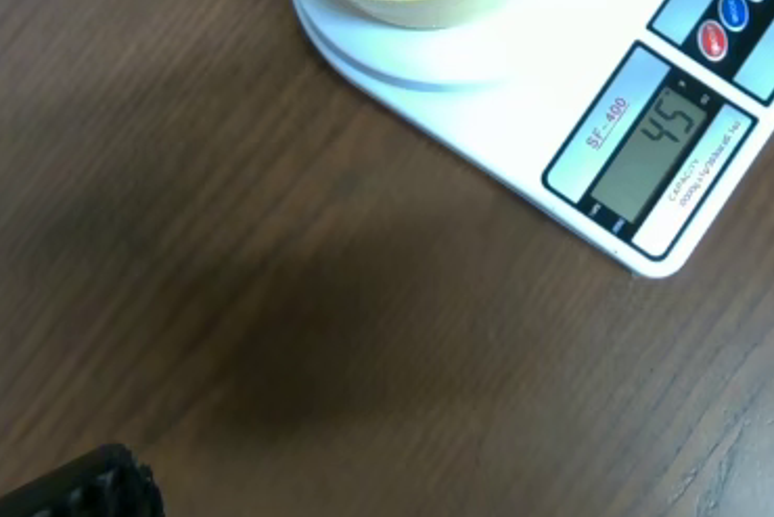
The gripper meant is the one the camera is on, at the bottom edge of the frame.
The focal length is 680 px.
1. Is the scale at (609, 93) still farther away than 80 millimetres along the line the tool tip is pointing? Write 1 for yes and 0 for no.
1
2. How far the fingers are from the bowl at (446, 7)? Report lengths in mm.
173 millimetres
3. how much do we shift the wrist sideways to center the fingers on the scale
Report lengths in mm.
51 millimetres to the right
4. up or down in the picture so the gripper points at the scale
up
